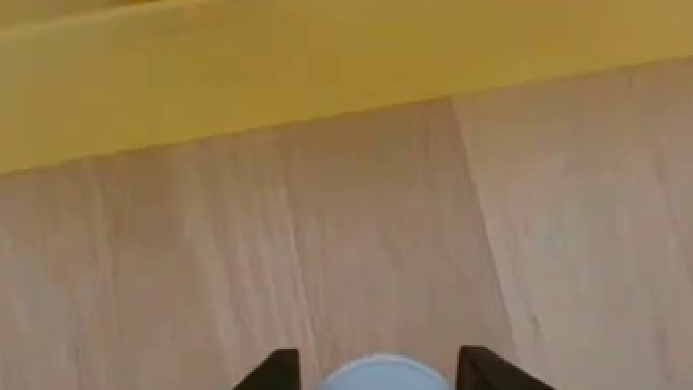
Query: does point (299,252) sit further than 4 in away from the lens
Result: Yep
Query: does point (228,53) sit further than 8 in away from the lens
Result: Nope
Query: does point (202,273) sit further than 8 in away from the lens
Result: Nope
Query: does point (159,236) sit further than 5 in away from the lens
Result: Yep
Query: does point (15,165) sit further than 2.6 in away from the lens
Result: Yep
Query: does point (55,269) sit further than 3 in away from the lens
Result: Yep
